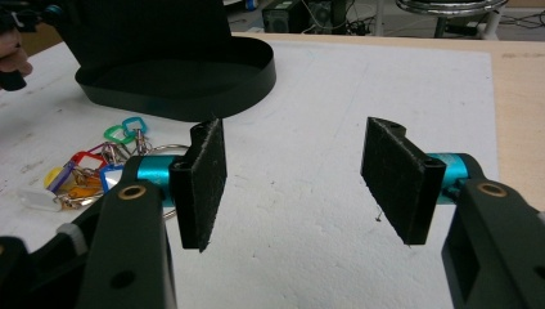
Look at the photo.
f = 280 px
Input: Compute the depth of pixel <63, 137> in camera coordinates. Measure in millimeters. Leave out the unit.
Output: 326
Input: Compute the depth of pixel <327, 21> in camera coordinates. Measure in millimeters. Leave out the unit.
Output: 1644
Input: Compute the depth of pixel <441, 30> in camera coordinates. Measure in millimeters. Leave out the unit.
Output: 970
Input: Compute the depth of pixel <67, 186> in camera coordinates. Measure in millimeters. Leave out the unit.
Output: 252
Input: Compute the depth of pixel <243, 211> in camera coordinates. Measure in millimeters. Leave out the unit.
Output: 207
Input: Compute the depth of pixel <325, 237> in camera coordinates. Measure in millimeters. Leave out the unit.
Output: 181
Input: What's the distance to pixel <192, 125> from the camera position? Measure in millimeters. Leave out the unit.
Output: 302
